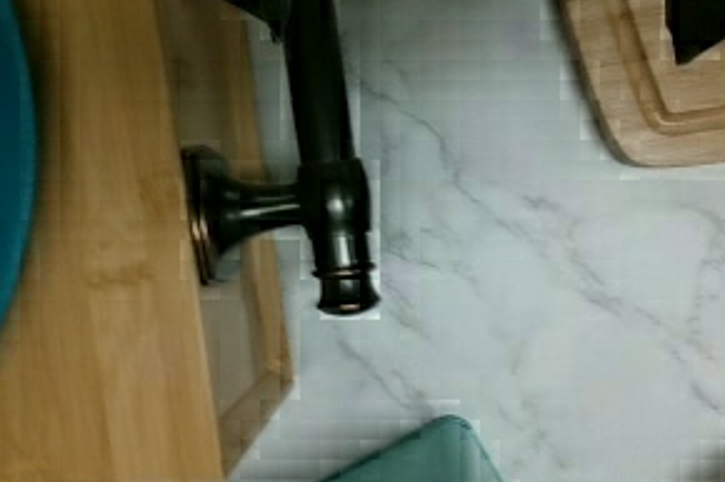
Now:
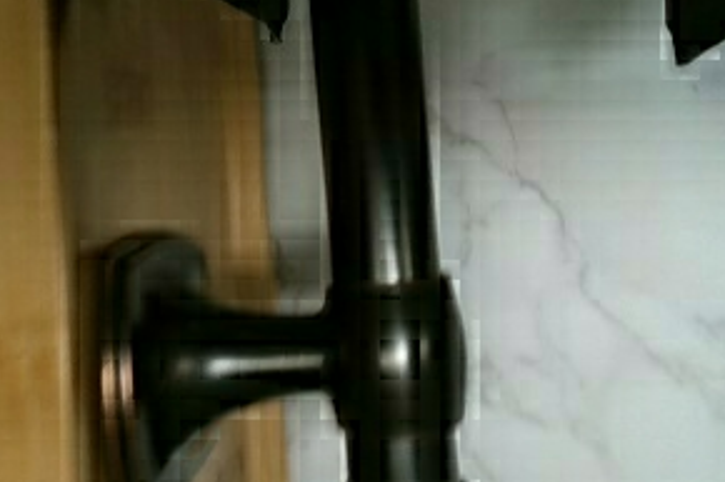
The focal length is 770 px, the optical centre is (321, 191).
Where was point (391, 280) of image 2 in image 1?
[329, 160]
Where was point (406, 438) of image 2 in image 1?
[341, 235]
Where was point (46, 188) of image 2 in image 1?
[166, 112]
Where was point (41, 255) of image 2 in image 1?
[166, 143]
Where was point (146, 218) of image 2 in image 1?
[199, 138]
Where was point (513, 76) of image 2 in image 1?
[408, 55]
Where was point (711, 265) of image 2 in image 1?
[531, 164]
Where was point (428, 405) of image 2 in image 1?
[352, 221]
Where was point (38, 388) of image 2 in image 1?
[168, 202]
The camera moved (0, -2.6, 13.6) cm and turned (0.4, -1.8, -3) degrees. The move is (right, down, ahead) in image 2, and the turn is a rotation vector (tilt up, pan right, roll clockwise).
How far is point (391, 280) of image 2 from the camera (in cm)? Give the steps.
Same point in image 1: (329, 160)
Lens distortion: small
Without the rotation = (329, 160) rotated by (-0.4, 1.8, 3) degrees = (355, 166)
Parallax in y = 166 - 280 = -114 px
Pixels from centre = 166 - 191 = -25 px
Depth = (focal length * move down - pixels from centre * move ahead) / parallax = (770 * (-2.6) - (-25) * 13.6) / (-114) = (-2002 - (-340)) / (-114) = -1662 / (-114) = 14.6 cm
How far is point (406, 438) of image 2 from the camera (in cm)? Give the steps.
Same point in image 1: (341, 235)
Lens distortion: small
Without the rotation = (341, 235) rotated by (-0.4, 1.8, 3) degrees = (363, 242)
Parallax in y = 242 - 438 = -196 px
Pixels from centre = 242 - 191 = 51 px
Depth = (focal length * move down - pixels from centre * move ahead) / parallax = (770 * (-2.6) - 51 * 13.6) / (-196) = (-2002 - 693.6) / (-196) = -2695.6 / (-196) = 13.8 cm
